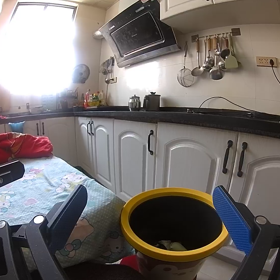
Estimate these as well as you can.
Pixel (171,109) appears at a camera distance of 1331 millimetres.
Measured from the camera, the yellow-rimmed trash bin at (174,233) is 454 millimetres away.
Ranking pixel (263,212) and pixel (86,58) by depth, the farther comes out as pixel (86,58).
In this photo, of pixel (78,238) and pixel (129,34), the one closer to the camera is pixel (78,238).
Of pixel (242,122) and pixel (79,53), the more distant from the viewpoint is pixel (79,53).
